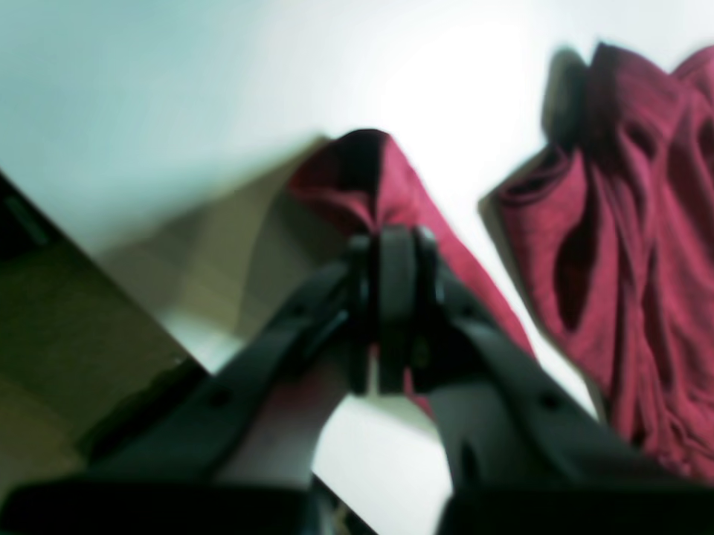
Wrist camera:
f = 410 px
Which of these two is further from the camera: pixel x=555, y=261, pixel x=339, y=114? pixel x=555, y=261
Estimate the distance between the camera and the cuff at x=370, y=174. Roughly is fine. 13 centimeters
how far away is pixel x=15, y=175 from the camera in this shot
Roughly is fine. 12 centimeters
